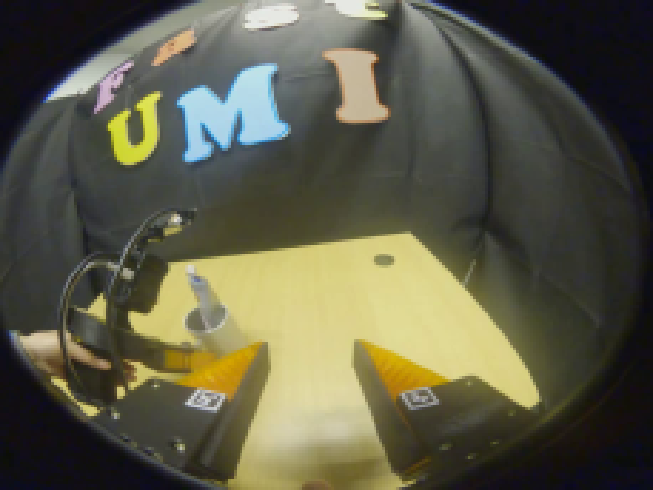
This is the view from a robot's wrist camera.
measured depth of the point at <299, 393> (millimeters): 236
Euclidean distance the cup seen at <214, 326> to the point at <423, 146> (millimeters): 665
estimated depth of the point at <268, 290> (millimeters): 479
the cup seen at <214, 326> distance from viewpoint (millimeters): 250
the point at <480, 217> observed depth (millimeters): 572
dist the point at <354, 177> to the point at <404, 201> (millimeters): 171
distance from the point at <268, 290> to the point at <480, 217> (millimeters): 673
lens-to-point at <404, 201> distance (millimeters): 607
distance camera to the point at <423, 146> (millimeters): 511
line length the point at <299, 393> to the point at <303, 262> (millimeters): 395
